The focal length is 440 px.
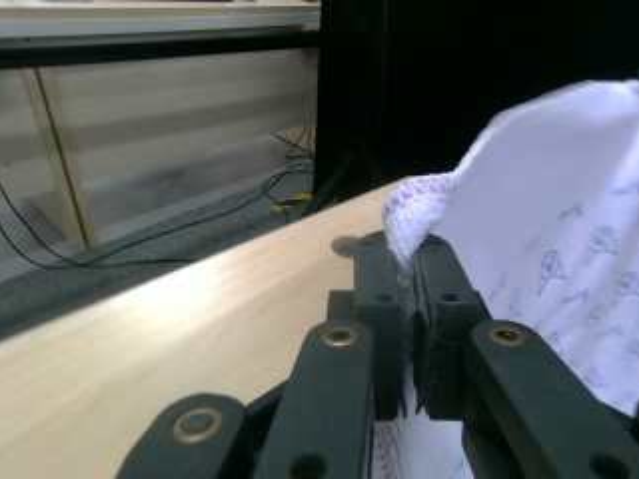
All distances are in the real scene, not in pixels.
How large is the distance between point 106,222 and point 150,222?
5.79 inches

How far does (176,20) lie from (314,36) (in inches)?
15.56

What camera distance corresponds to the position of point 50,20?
1091mm

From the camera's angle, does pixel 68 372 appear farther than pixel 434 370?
Yes

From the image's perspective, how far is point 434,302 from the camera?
78mm

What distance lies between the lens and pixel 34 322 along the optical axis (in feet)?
4.081

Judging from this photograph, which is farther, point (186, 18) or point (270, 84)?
point (270, 84)

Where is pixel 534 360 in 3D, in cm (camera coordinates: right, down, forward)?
(3.3, 1.8, 6.3)

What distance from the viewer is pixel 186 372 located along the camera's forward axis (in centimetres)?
39.5

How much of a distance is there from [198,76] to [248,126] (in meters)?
0.298

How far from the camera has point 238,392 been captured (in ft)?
1.252

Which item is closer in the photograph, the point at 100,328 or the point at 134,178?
the point at 100,328

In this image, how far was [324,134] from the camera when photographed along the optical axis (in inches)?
61.82

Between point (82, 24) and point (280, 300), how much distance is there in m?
1.041

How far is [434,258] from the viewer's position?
9.3 cm

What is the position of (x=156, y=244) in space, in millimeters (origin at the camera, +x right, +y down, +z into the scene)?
(-559, 17, 1553)

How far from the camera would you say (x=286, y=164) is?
84.70 inches
